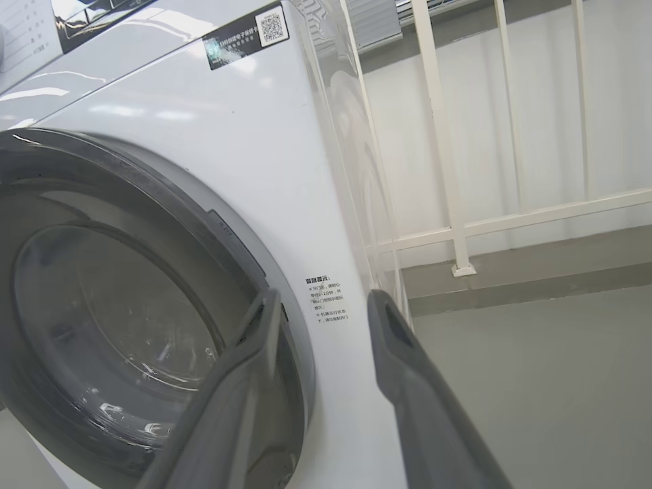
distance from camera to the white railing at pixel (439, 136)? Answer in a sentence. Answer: Measured from the camera, the white railing at pixel (439, 136) is 36.1 inches away.
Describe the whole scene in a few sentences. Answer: A white front-loading washing machine with a round, dark-rimmed door stands on a grey floor, seen at a tilt. To its right, a white metal railing is fixed to a low raised ledge in front of a pale wall. Two dark gripper fingers reach in from the bottom of the view.
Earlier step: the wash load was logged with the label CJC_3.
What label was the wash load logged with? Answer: CJC_3
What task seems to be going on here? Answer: Probably operating the washing machine's door
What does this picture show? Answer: A gripper's two fingers are in front of a white front-loading washing machine beside a white railing.
